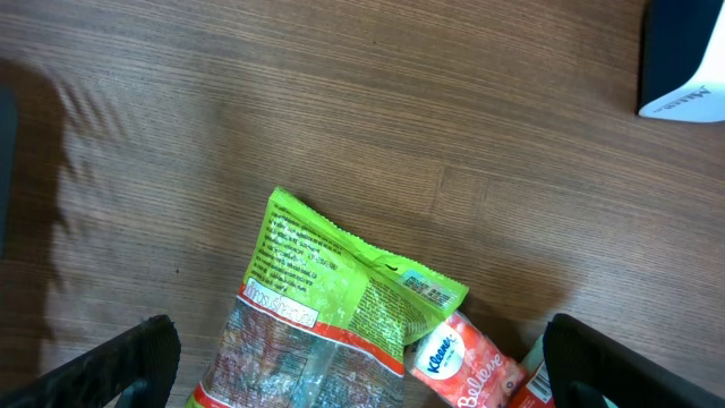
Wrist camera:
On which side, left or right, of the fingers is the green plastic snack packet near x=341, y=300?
left
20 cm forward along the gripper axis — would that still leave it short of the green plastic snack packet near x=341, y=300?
no
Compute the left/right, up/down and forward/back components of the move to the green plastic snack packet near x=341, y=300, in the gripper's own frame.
left: 1.2 cm, down: 7.7 cm, forward: 10.3 cm
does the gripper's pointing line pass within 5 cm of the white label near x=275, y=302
no
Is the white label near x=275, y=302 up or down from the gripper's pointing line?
down
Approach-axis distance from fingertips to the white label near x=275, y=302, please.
10.4 cm
